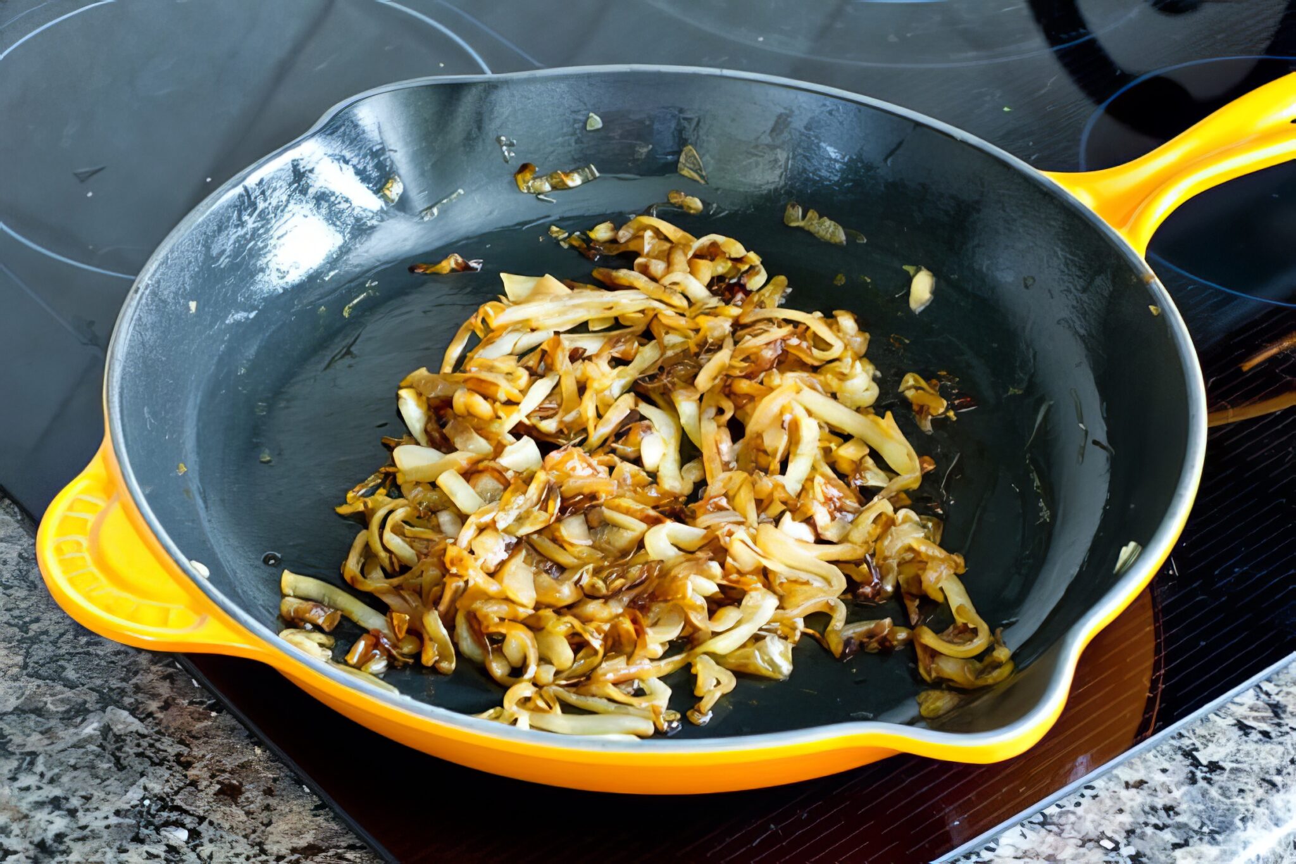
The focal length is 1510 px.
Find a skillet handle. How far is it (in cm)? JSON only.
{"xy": [124, 573], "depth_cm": 30.4}
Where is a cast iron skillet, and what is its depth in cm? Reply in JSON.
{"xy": [353, 324], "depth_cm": 41.7}
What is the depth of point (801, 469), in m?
0.366
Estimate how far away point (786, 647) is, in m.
0.334
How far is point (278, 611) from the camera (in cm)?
34.4
